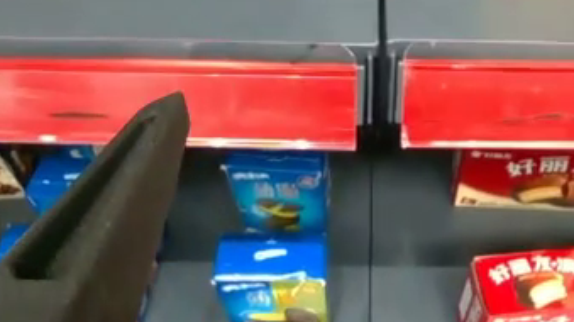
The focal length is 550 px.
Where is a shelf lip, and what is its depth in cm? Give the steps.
Pixel: (26, 99)
Edge pixels: (91, 142), (93, 59)
Size in pixels = √((93 - 91)² + (142 - 59)²) = 83 px
Physical size ≈ 3.8 cm
Distance = focal length · physical size / size in pixels = 550 · 3.8 / 83 = 25.2 cm
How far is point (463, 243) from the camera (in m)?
0.614
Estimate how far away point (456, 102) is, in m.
0.237
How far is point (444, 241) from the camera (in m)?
0.615
